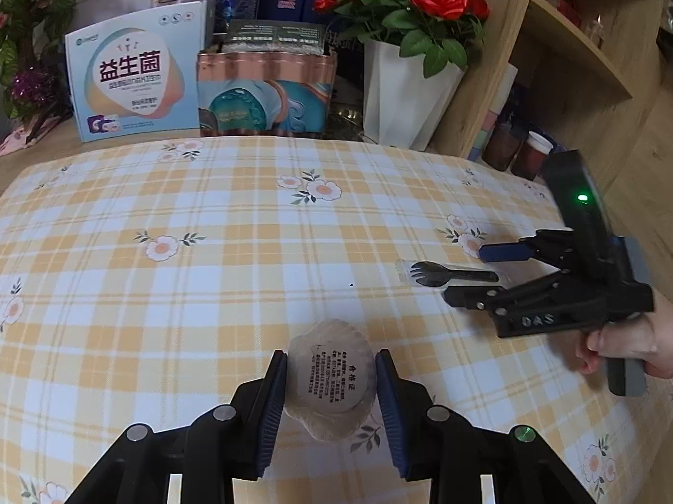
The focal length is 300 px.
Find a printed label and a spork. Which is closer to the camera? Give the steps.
Printed label: pixel (330, 385), depth ≈ 11.6 cm
Spork: pixel (453, 276), depth ≈ 26.1 cm
Compare the depths: 11.6 < 26.1
Closer: printed label
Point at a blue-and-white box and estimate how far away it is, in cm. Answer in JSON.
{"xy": [133, 84], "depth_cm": 33.6}
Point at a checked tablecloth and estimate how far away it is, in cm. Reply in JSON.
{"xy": [186, 298], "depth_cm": 20.2}
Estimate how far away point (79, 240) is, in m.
0.213
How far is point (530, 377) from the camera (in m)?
0.208
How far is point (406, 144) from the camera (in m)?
0.464
